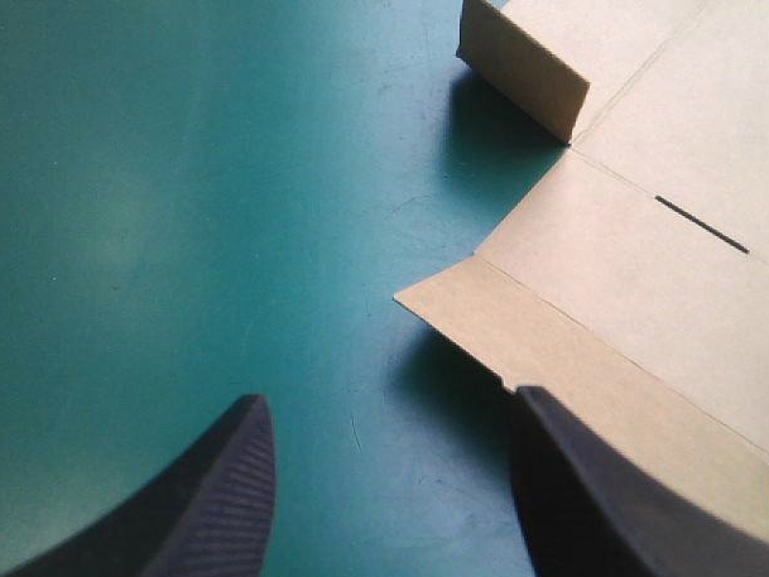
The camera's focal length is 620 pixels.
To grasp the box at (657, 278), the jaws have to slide right.
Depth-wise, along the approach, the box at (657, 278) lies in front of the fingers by 23 centimeters.
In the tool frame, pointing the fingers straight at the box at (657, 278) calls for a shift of 15 centimeters to the right and 6 centimeters down.
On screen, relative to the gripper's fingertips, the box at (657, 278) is higher.
